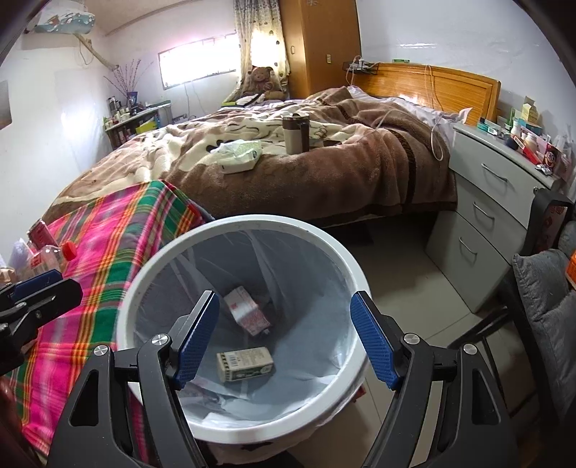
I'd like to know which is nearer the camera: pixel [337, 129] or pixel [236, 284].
pixel [236, 284]
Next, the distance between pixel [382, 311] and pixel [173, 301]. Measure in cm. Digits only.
65.3
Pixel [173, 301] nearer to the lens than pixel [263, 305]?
yes
